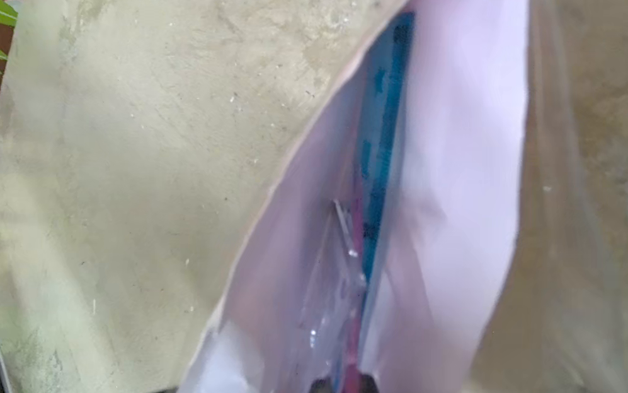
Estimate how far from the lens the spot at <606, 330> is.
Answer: 9.9 centimetres.
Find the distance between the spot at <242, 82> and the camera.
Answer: Close to 18.8 centimetres.
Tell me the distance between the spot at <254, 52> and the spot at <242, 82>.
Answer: The distance is about 1.4 centimetres.
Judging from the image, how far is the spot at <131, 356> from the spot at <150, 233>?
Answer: My estimate is 6.5 centimetres.
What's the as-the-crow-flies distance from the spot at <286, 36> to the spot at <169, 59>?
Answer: About 8.9 centimetres, straight-line.
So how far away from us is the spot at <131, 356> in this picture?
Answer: Depth: 24.6 centimetres.
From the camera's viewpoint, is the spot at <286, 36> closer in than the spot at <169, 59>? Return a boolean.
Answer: true
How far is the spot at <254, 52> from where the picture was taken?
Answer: That's 18.3 centimetres.
